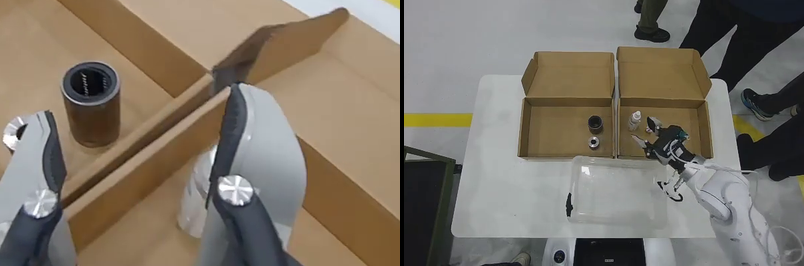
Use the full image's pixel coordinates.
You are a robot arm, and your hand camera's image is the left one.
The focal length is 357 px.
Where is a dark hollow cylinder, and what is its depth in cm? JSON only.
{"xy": [90, 103], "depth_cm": 30.0}
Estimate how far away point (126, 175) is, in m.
0.27
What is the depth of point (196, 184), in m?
0.24
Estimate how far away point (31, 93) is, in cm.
38.8
